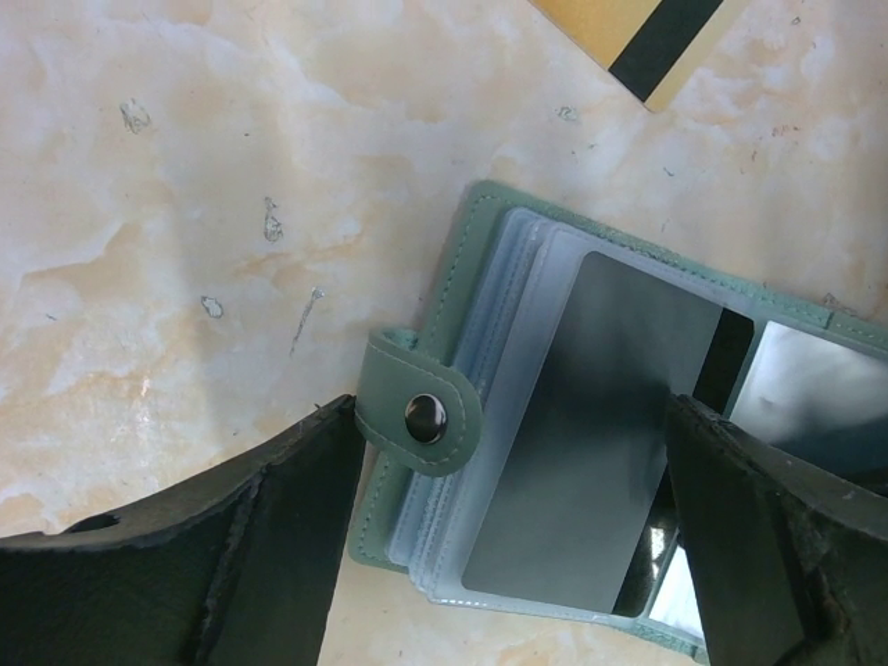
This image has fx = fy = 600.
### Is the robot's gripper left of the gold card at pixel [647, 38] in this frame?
yep

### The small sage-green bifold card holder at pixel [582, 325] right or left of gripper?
right

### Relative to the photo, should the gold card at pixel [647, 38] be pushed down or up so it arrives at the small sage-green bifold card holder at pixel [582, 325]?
down

